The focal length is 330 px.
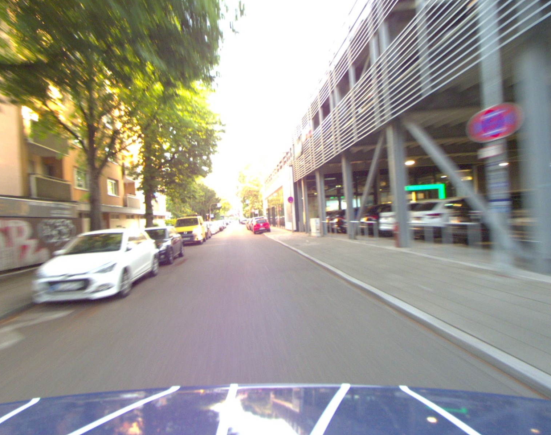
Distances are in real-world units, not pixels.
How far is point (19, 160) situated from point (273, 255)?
487 inches

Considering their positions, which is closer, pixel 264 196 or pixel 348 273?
pixel 348 273

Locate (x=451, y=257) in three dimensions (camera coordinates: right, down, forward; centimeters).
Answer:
(478, 113, 995)

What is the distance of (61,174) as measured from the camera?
691 inches

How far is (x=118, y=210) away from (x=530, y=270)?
24.2 m

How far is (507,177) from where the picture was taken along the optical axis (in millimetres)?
31940

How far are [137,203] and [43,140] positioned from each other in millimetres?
17519

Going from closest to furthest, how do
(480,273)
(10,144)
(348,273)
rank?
(480,273), (348,273), (10,144)

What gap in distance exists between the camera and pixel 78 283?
5.76 metres

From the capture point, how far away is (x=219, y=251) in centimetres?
1621

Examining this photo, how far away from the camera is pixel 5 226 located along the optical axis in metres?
8.95

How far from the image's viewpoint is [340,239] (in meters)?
18.1

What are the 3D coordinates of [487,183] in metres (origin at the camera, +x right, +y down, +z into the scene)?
(18.21, -3.01, 31.80)

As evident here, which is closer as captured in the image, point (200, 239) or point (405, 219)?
point (405, 219)

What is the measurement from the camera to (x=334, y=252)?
43.4 ft

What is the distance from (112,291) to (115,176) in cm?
2237

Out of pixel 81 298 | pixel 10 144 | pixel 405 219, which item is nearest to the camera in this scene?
pixel 81 298

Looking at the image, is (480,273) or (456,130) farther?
(456,130)

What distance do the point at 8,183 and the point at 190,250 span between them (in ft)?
30.1

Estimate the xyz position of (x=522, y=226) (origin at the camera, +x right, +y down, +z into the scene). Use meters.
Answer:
(5.61, 0.22, 8.50)

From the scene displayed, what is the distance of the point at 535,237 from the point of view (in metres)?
6.57

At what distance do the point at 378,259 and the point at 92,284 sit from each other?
7885 mm

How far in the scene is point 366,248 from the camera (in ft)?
43.3
